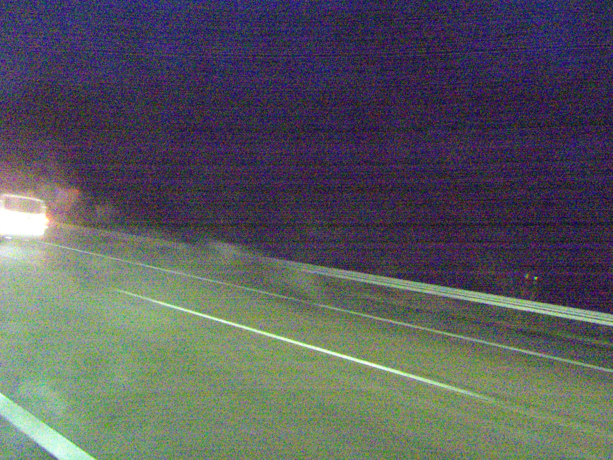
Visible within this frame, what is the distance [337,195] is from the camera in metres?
19.7

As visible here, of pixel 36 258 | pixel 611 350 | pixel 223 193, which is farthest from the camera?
pixel 223 193

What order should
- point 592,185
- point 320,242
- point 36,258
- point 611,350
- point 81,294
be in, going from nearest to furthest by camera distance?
point 81,294 < point 611,350 < point 36,258 < point 592,185 < point 320,242

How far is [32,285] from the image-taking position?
719cm

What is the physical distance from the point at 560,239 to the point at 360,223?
330 inches

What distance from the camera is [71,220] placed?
1212 inches

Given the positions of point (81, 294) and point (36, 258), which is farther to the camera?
point (36, 258)

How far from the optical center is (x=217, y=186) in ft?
79.1

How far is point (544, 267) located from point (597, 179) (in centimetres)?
491

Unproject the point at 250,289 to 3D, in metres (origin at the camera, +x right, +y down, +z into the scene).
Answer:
(-1.65, 1.70, 10.99)

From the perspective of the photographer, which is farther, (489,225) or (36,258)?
(489,225)

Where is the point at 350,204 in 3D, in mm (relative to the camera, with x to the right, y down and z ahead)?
(2182, -1216, 19205)

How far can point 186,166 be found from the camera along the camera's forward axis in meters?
24.9

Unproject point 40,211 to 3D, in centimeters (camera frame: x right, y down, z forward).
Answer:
(-981, -65, 1344)

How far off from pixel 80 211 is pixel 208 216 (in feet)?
63.6

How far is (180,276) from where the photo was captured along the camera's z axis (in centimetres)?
1205

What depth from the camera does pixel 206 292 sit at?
9.25 metres

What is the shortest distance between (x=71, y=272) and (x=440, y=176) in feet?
48.2

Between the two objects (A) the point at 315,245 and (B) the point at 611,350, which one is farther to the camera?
(A) the point at 315,245

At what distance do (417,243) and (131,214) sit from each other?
20711 mm

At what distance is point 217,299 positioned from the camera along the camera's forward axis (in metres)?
8.61

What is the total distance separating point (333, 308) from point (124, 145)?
121ft

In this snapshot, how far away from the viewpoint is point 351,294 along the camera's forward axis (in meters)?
13.3
